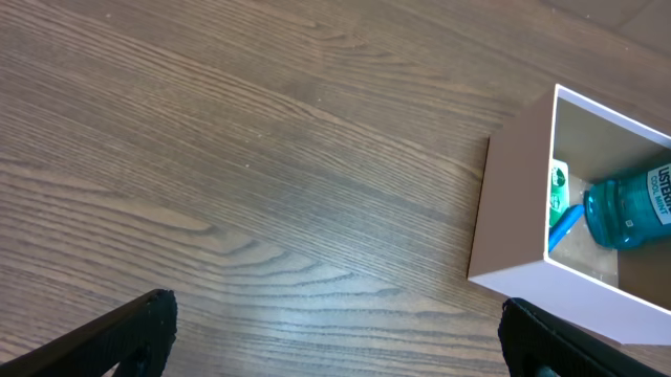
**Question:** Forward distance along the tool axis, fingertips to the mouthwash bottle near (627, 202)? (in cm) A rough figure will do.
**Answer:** 26 centimetres

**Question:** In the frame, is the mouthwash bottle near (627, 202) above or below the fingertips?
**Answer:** above

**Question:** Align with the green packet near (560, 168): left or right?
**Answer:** right

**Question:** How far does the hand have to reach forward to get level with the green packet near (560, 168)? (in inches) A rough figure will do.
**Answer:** 11 inches

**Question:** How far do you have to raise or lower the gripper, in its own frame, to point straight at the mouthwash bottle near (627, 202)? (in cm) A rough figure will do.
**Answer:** 10 centimetres down

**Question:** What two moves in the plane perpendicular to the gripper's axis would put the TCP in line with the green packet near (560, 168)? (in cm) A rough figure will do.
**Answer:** 26 centimetres right, 8 centimetres down

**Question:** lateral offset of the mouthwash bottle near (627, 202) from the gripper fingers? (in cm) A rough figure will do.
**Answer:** 32 centimetres right

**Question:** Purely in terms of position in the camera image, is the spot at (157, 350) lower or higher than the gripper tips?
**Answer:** lower

